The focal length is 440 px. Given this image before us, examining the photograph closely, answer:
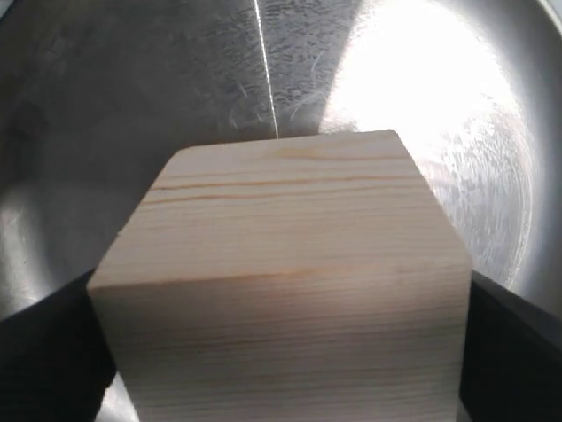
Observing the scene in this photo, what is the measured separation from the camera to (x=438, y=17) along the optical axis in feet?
0.577

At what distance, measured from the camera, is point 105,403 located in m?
0.209

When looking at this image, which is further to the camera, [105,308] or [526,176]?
[526,176]

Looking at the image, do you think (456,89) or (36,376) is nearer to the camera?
(36,376)

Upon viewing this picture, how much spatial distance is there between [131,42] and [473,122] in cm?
14.6

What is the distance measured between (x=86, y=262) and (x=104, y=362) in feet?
0.337

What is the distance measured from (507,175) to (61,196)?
194 mm

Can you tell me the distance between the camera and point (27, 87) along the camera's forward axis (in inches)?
6.73

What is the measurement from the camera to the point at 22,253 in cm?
19.1

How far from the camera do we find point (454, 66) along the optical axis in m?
0.182

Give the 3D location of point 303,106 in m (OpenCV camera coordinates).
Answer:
(0.010, -0.044, 0.184)

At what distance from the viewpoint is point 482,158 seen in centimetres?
19.2

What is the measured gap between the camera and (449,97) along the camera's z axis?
0.607 ft

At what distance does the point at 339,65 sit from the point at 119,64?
0.089 meters

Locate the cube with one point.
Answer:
(281, 291)

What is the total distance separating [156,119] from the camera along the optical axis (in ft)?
0.595

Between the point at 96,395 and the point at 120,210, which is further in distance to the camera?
the point at 120,210

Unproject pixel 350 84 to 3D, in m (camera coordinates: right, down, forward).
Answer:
(0.029, -0.053, 0.182)
